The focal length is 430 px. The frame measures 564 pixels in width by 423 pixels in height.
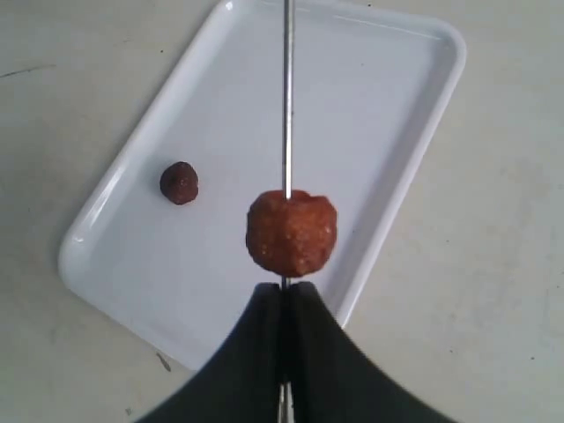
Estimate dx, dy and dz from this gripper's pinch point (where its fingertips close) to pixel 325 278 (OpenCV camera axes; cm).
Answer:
(2.4, 1.4, 12.8)

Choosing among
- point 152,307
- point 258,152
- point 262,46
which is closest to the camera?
point 152,307

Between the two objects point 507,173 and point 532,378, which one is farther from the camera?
point 507,173

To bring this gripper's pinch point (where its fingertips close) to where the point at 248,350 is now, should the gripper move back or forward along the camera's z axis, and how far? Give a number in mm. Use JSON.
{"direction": "back", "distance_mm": 38}

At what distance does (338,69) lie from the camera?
300 mm

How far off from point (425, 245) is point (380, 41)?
0.476 ft

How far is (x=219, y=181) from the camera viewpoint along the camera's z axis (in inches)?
11.46

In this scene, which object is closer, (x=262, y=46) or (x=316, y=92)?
(x=316, y=92)

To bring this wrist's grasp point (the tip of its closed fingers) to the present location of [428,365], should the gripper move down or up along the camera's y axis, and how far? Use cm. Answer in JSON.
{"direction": "down", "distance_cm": 5.2}

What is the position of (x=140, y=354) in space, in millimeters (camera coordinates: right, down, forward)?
(-84, 96, 262)

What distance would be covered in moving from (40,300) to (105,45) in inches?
8.45

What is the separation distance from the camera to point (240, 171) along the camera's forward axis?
0.290 meters

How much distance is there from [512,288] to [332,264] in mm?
92

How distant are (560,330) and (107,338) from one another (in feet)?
0.820

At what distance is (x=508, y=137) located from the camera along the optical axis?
9.94 inches

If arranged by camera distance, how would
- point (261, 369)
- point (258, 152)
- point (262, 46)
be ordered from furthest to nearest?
point (262, 46) > point (258, 152) > point (261, 369)

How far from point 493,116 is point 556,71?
0.046 metres

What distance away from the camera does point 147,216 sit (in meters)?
0.295

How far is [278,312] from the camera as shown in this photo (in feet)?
0.323

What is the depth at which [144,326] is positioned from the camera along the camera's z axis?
26.5 centimetres

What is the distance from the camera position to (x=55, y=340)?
0.280m

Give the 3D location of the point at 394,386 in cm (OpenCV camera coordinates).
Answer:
(1.8, 3.1, 7.1)

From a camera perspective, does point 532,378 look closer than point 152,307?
Yes

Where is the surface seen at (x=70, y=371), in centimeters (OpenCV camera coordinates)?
(-12.9, 10.9, 27.0)

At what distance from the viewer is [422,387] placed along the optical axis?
0.712 ft

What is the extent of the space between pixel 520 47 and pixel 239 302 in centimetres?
23.3

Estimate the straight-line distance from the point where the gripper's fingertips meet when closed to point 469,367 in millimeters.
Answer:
141
